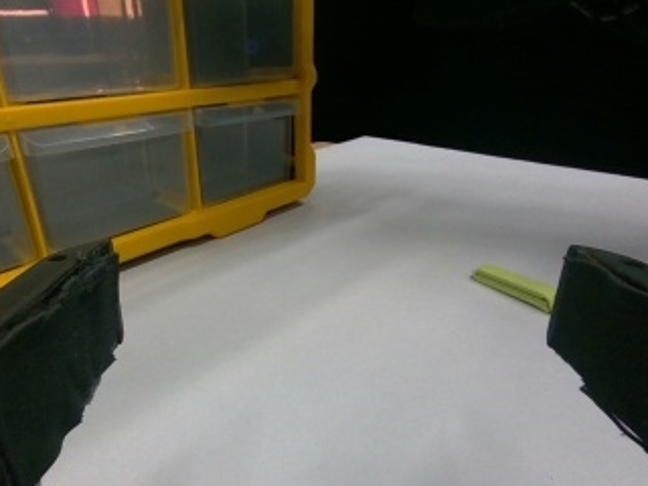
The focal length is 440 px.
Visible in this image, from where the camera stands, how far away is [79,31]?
254 mm

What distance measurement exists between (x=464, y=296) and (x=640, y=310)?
0.223 meters

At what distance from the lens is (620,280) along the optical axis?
82 millimetres

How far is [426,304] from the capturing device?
285mm

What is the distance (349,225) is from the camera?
40.2 centimetres

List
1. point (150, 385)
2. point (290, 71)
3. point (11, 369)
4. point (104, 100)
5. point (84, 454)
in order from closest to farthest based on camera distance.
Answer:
point (11, 369) → point (84, 454) → point (150, 385) → point (104, 100) → point (290, 71)

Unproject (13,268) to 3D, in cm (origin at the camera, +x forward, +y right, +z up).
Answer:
(26.0, -19.4, -1.6)

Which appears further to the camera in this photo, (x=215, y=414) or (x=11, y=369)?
(x=215, y=414)

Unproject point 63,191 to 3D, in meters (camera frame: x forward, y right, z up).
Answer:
(0.271, -0.168, 0.033)

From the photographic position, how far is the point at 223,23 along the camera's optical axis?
0.328 m

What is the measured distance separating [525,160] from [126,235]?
0.576m

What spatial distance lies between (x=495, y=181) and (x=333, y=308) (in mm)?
342

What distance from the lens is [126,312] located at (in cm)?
26.4

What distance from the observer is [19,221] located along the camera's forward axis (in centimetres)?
25.4

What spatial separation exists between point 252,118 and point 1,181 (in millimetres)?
189

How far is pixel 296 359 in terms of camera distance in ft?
0.760

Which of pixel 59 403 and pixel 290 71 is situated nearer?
pixel 59 403

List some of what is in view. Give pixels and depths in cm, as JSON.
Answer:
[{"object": "organizer", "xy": [169, 106], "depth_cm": 30.4}, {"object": "strip", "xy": [513, 286], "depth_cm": 29.1}]
